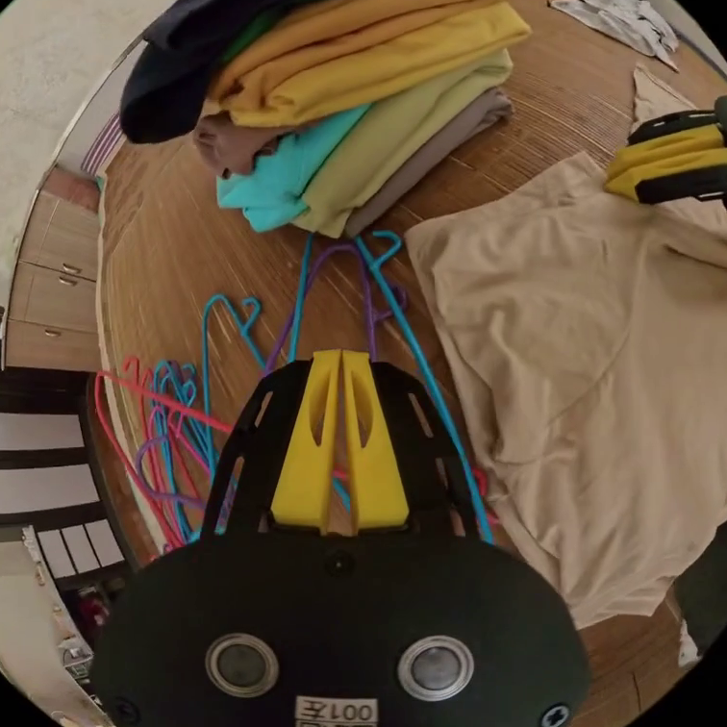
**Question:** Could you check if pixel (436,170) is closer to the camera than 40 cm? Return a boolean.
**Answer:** true

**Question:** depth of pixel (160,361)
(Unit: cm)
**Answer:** It's 30 cm away.

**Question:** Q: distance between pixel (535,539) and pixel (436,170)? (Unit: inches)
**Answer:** It's about 12 in.

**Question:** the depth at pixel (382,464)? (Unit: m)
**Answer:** It's 0.07 m away.

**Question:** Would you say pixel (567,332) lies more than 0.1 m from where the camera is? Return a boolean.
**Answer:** true

